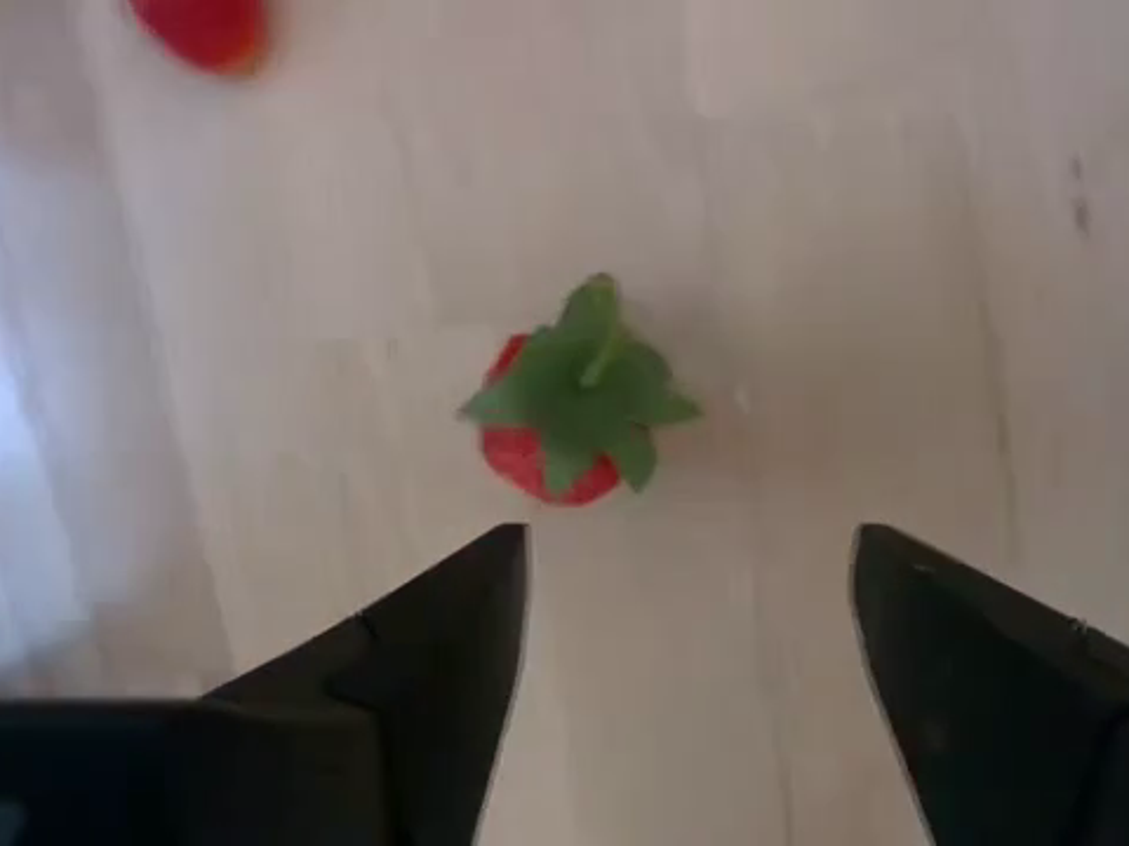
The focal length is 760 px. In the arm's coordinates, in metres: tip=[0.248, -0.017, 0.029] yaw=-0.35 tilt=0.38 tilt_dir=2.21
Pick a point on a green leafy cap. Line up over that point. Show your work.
Green leafy cap: pixel (568, 412)
Spot straight below the gripper: (741, 501)
Offset right in the picture ≈ -0.026 m
Offset up in the picture ≈ 0.019 m
Picture right, in the arm's axes = (cos(yaw), sin(yaw)) = (cos(-0.35), sin(-0.35)) = (0.939, -0.343)
Picture up, in the arm's axes = (-sin(yaw), cos(yaw)) = (0.343, 0.939)
Move = offset right × picture right + offset up × picture up = -0.026 × (0.939, -0.343) + 0.019 × (0.343, 0.939) = (-0.018, 0.027) m
Target = tip + move = (0.248, -0.017) + (-0.018, 0.027) = (0.230, 0.010) m
Distance to move = √((-0.018)² + 0.027²) = 0.032 m
Lined up already (within 0.02 m)? 0.032 ≥ 0.02, so no
